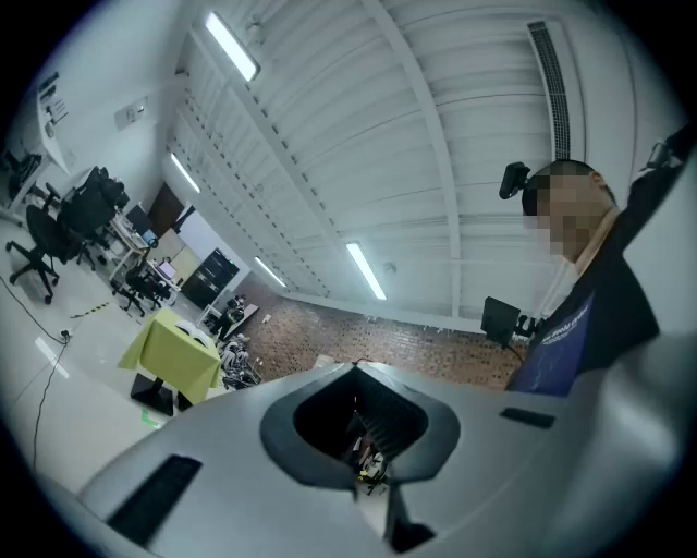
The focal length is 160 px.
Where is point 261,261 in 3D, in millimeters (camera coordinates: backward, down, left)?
(-4016, -492, 2387)

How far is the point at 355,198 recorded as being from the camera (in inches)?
77.87

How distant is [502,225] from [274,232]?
3.793 metres

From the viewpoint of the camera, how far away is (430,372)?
215.5 centimetres

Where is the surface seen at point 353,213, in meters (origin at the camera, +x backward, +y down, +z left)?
(-2.165, -0.913, -0.011)

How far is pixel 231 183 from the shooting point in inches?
95.64

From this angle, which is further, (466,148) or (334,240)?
(334,240)

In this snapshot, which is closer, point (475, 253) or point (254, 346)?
point (475, 253)

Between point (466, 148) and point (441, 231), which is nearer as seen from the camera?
point (466, 148)

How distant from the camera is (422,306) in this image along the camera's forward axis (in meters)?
3.128

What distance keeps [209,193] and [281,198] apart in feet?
9.193

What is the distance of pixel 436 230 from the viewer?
1819 mm

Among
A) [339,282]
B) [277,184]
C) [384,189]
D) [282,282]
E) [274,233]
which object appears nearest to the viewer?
[384,189]

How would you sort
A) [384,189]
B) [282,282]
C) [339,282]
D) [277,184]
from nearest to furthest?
[384,189], [277,184], [339,282], [282,282]

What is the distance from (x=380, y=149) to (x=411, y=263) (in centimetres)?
158.3

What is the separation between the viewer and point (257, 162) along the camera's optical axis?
2065mm

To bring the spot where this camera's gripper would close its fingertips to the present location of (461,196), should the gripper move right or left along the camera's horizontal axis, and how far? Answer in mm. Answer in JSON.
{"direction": "right", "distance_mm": 1090}

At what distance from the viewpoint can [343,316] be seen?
370.9 cm

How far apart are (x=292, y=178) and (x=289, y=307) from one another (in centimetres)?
392.7

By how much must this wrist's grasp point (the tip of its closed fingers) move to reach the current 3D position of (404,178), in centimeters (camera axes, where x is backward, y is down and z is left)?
(-141.4, -111.4, -53.3)

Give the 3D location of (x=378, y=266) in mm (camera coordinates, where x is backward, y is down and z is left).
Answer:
(-2802, -227, -443)

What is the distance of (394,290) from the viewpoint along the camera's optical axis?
312.5 cm

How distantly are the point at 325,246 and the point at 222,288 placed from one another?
8480mm

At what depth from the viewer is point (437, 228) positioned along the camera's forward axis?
1.790m

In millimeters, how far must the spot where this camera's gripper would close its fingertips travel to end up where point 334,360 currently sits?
3245

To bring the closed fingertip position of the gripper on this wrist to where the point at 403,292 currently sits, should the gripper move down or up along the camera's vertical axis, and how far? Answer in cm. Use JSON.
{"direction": "down", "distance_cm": 19.3}

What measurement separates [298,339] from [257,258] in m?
2.327
